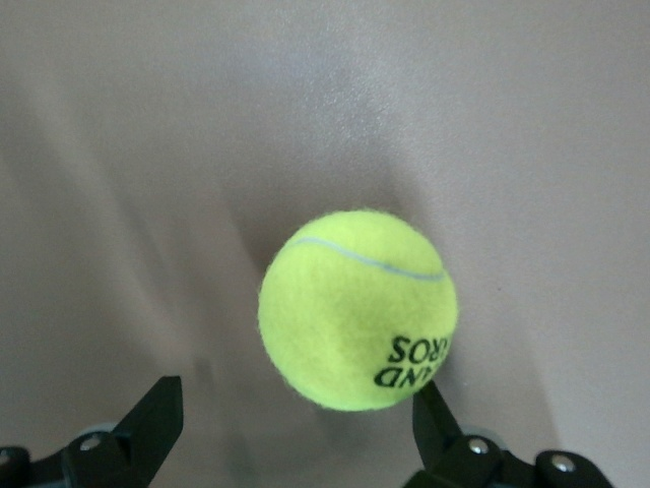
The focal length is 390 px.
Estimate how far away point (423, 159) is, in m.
0.158
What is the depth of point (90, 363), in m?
0.175
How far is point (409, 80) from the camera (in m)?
0.154
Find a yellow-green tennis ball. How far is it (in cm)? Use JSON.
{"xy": [360, 307], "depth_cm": 10.0}
